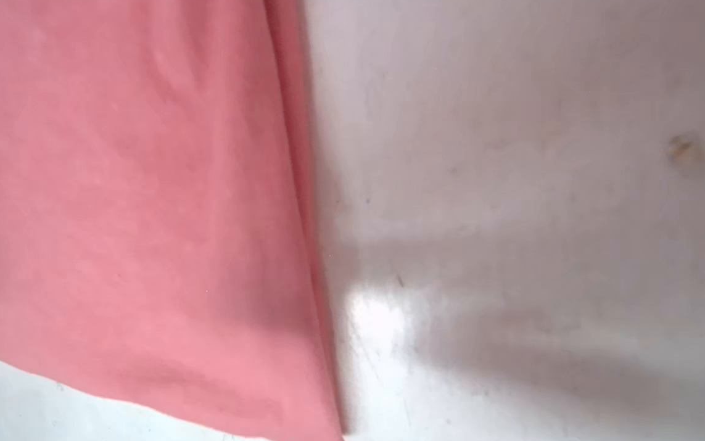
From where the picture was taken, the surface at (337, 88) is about 10.9 centimeters away.
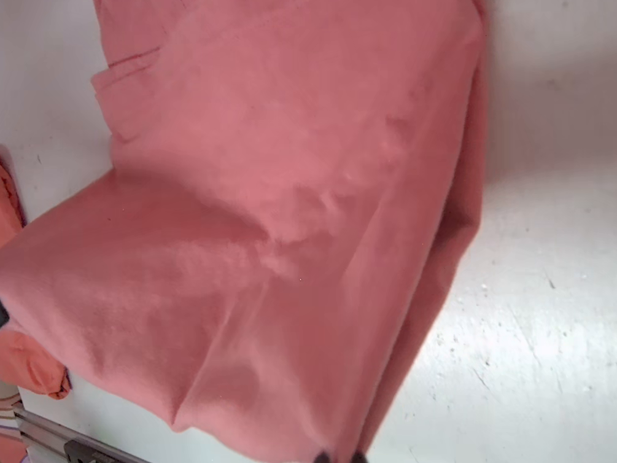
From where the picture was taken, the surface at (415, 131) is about 16.4 centimeters away.
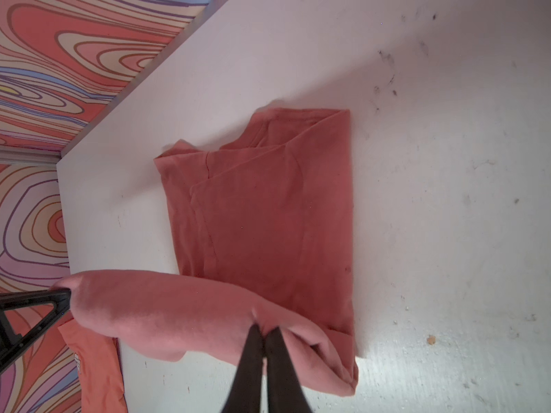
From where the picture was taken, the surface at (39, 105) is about 44.5 centimeters away.
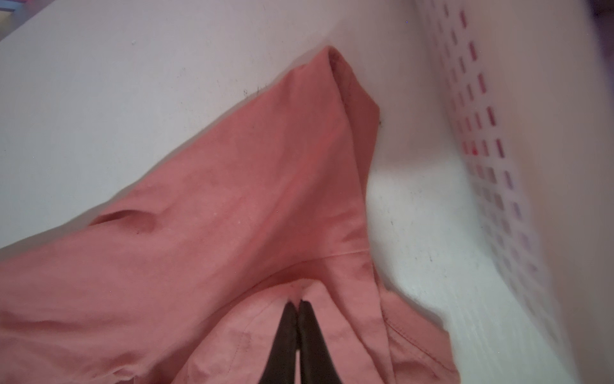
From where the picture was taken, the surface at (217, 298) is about 16.1 centimeters away.
